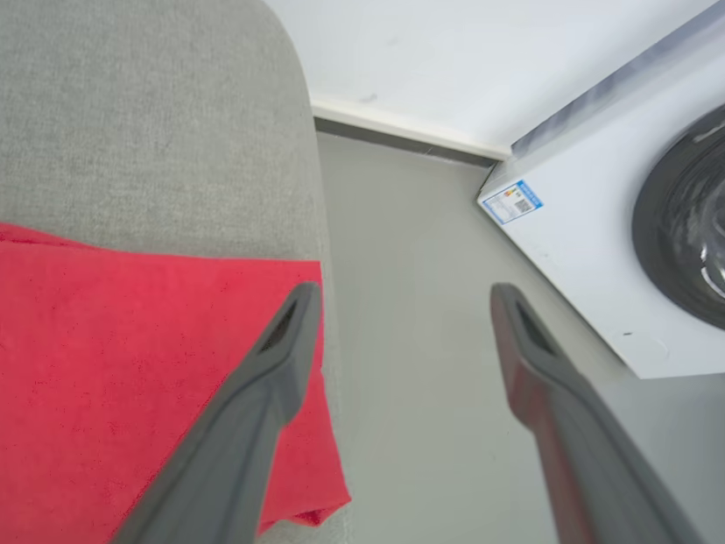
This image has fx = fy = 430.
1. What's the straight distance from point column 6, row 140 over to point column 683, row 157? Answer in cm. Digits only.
63.8
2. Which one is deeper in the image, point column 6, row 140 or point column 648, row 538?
point column 6, row 140
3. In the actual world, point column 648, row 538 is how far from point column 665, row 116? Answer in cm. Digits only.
59.2
